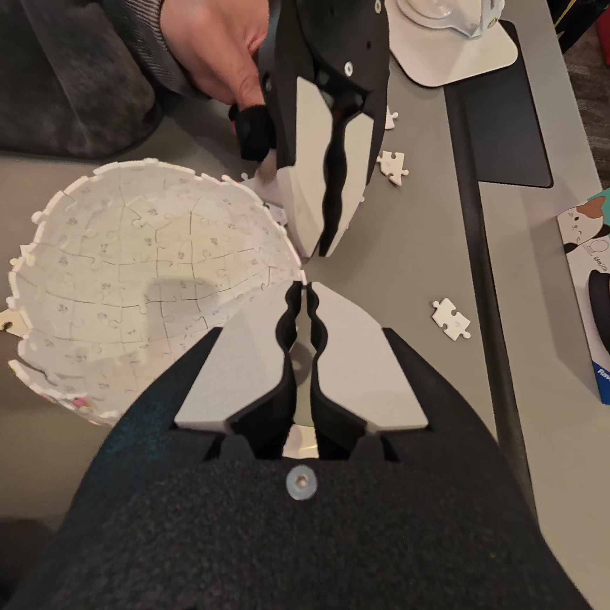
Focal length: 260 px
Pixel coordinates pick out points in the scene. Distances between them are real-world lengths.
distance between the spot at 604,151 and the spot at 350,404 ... 209.8 centimeters.
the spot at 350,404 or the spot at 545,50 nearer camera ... The spot at 350,404.
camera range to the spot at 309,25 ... 12.2 centimeters.
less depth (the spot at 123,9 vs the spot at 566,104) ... The spot at 123,9.
